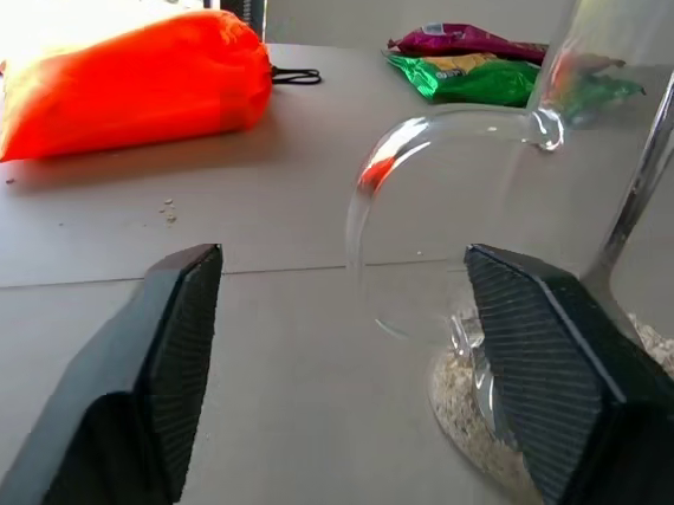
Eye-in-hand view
In this picture, how far from the camera is the orange cloth pouch? Answer: roughly 25.3 cm
How long is the orange cloth pouch at its longest point? Answer: roughly 15.4 cm
The orange cloth pouch: how wide? Answer: roughly 5.8 cm
